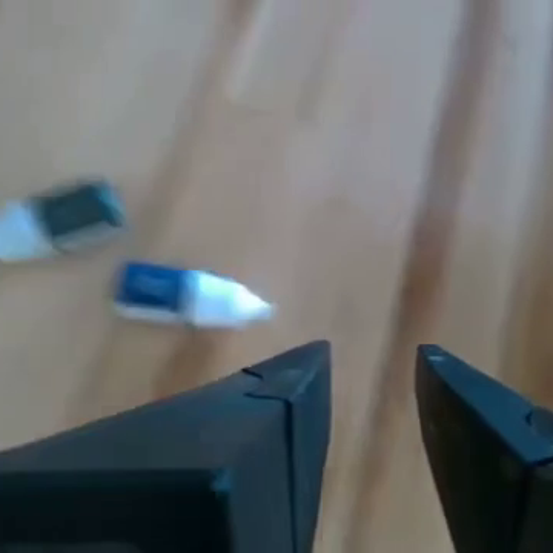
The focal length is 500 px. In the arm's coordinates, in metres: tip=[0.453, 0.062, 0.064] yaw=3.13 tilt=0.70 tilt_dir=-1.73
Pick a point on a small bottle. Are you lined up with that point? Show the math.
Small bottle: pixel (174, 297)
Spot straight below the gripper: (339, 393)
Error right in the picture ≈ -0.054 m
Error up in the picture ≈ 0.026 m
Picture right, in the arm's axes = (cos(yaw), sin(yaw)) = (cos(3.13), sin(3.13)) = (-1.000, 0.012)
Picture up, in the arm's axes = (-sin(yaw), cos(yaw)) = (-0.012, -1.000)
Move = error right * picture right + error up * picture up = -0.054 * (-1.000, 0.012) + 0.026 * (-0.012, -1.000) = (0.054, -0.027) m
Target = tip + move = (0.453, 0.062) + (0.054, -0.027) = (0.507, 0.035) m
Distance to move = sqrt(0.054^2 + (-0.027)^2) = 0.060 m
Lined up (within 0.02 m)? 0.060 >= 0.02, so no
